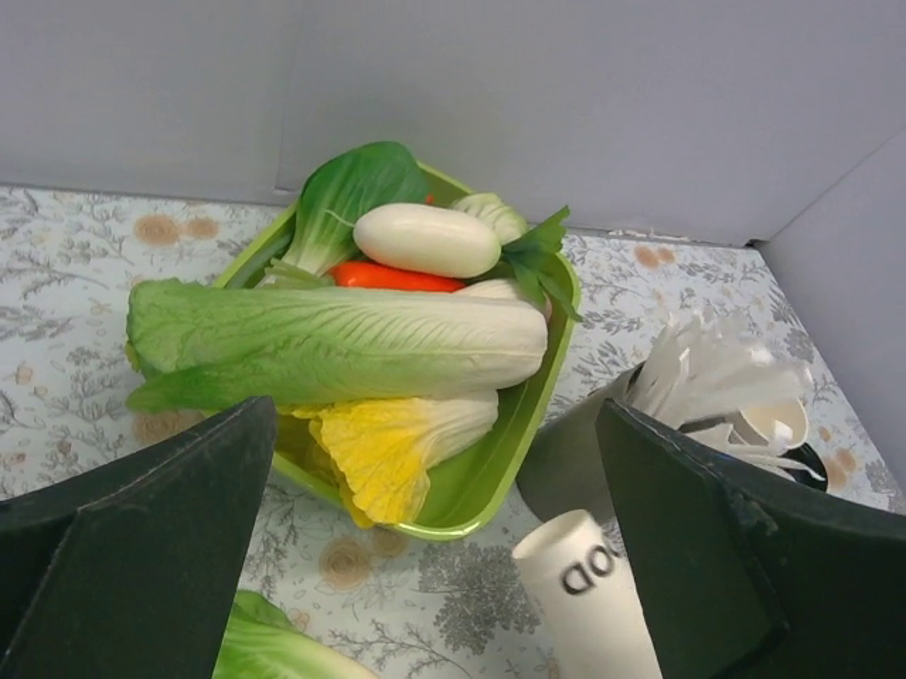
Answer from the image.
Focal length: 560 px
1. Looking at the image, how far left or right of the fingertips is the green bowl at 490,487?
Right by 3.9 cm
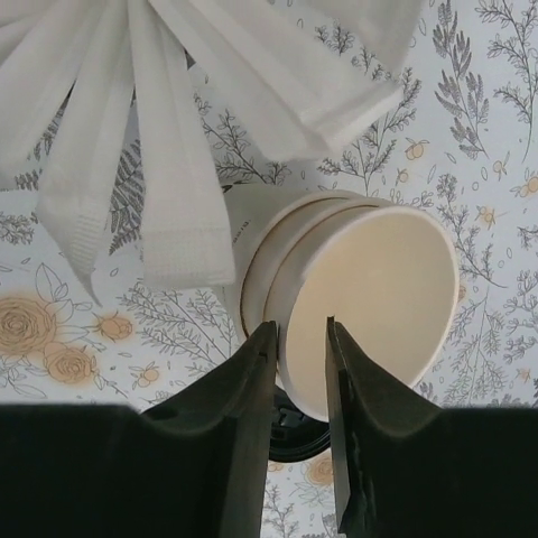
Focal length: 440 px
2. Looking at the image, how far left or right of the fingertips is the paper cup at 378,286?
Right by 3.3 cm
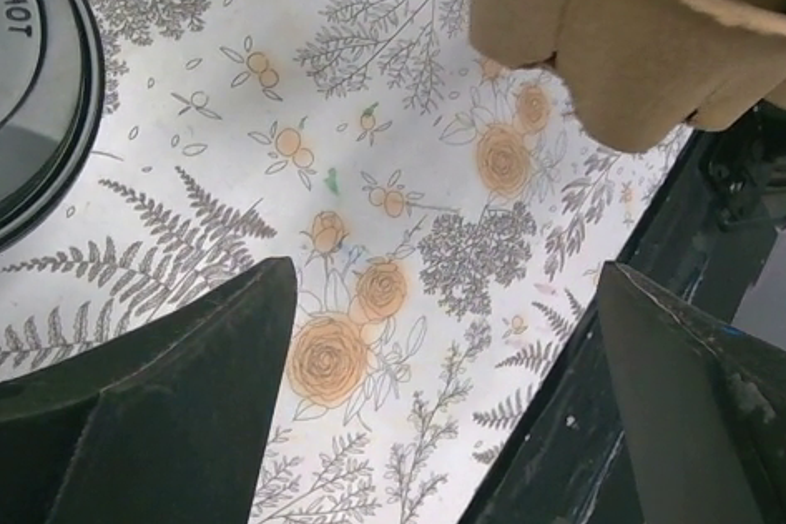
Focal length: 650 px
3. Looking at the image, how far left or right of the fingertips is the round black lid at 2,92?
Left by 8.8 cm
